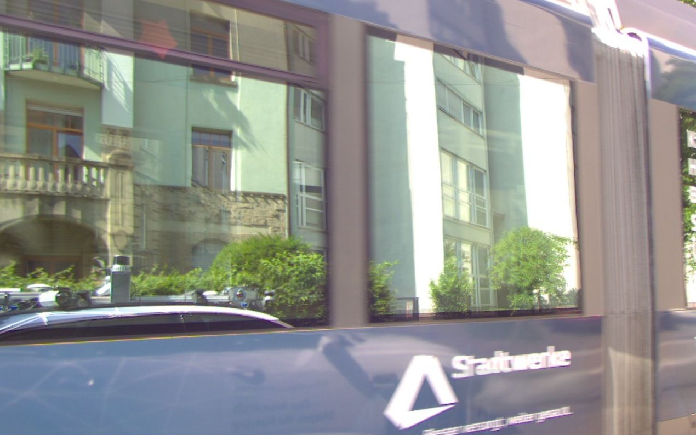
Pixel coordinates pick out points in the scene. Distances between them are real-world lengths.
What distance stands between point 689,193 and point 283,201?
311cm

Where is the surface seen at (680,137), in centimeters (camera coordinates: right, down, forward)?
(214, -49, 344)

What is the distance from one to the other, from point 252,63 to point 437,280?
1.31 m

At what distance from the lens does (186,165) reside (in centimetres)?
445

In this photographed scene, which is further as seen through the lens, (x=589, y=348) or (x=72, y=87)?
(x=72, y=87)

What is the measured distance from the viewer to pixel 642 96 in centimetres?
346

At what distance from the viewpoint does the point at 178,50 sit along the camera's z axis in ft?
6.59

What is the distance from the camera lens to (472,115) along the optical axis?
274 centimetres

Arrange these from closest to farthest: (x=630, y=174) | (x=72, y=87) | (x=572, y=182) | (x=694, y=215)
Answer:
(x=572, y=182), (x=630, y=174), (x=694, y=215), (x=72, y=87)

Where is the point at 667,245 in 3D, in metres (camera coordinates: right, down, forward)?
(2.03, 0.17, 3.33)

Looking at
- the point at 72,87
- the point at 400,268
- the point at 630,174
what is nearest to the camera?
the point at 400,268

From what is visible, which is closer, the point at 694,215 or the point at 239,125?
the point at 694,215

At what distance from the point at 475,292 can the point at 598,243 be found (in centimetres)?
83

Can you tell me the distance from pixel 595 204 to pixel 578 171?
0.74 ft

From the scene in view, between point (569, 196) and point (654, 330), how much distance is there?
3.36ft

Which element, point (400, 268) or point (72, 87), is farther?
point (72, 87)

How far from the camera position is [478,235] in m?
2.89

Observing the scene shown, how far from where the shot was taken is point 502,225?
3.04m

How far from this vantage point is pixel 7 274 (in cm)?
185

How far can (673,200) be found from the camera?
3.40 m

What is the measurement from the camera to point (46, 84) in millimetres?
3787

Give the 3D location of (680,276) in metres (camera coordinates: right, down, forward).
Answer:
(2.13, 0.36, 3.35)

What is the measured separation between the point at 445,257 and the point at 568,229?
934 mm
